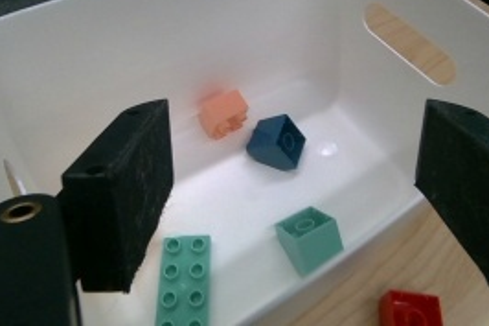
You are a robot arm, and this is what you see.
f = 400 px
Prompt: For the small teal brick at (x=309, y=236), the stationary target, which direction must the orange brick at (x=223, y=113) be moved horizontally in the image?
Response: right

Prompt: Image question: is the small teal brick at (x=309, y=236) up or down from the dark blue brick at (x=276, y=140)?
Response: down

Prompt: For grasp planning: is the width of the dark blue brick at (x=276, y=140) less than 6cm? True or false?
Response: true

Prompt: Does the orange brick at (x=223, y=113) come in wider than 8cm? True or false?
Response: false

